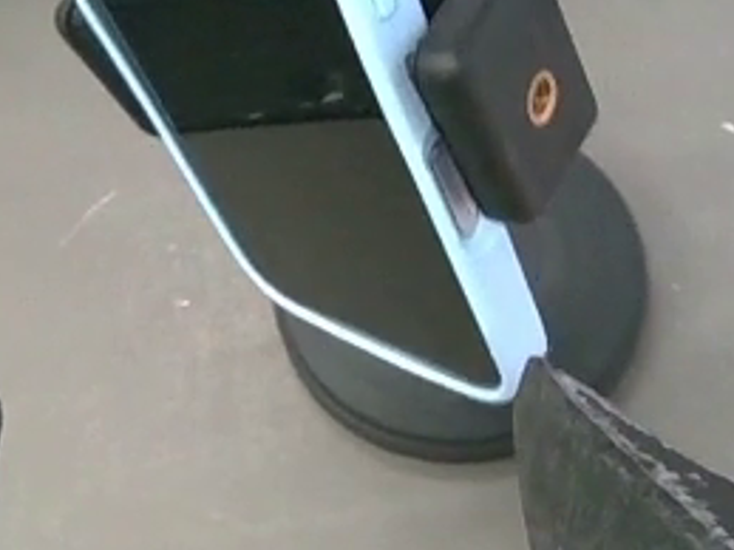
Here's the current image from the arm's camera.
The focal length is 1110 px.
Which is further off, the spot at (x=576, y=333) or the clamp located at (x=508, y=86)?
The spot at (x=576, y=333).
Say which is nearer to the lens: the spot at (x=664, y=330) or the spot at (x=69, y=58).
The spot at (x=664, y=330) is closest.
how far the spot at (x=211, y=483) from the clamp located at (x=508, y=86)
Looks like 0.213 m.
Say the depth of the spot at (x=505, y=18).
0.147 m from the camera.
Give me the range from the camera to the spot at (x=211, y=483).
About 0.332 m from the camera.
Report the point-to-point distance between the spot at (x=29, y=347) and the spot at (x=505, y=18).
Roughly 0.254 m.
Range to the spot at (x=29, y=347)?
Close to 0.359 m.
